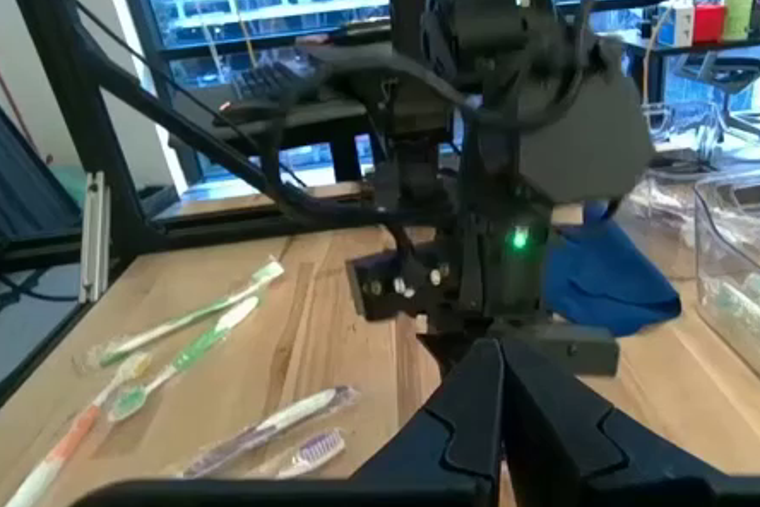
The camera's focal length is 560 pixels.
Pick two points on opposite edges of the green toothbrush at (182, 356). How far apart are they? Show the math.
Actual span ≈ 16.5 cm
Endpoints: (108, 417), (255, 297)
Span in pixels = √((255 - 108)² + (417 - 297)²) = 190 px
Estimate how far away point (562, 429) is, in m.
0.068
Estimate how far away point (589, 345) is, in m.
0.250
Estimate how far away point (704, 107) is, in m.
3.373
